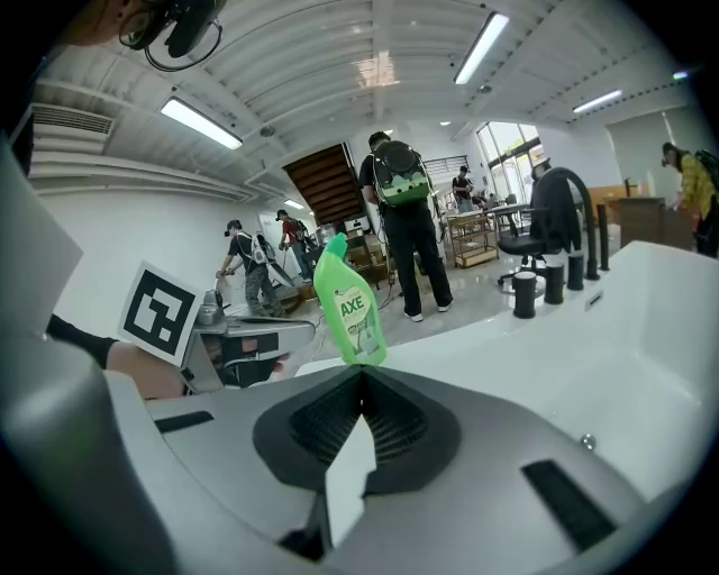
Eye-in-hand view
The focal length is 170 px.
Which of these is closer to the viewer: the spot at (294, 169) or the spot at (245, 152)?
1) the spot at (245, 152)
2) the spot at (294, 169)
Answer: 1) the spot at (245, 152)
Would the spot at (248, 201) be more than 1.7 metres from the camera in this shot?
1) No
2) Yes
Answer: 2) Yes
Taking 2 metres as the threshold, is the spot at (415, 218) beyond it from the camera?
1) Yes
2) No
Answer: 2) No
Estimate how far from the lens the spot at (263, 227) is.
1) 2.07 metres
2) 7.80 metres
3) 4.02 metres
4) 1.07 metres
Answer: 3) 4.02 metres
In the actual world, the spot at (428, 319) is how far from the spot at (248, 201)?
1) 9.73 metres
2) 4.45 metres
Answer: 2) 4.45 metres
